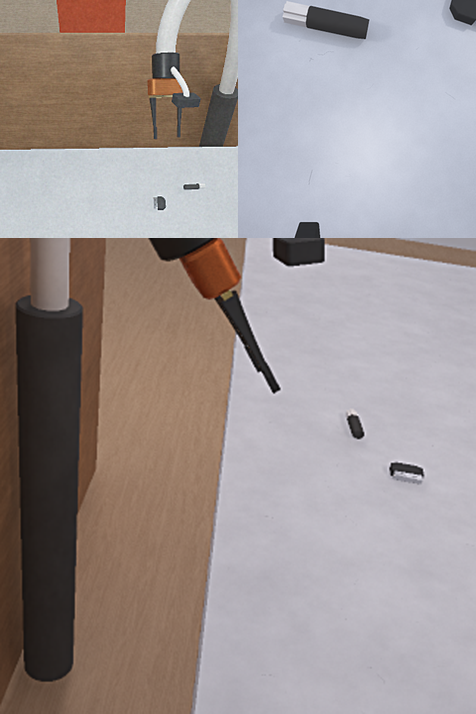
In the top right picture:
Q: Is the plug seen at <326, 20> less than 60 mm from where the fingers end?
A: no
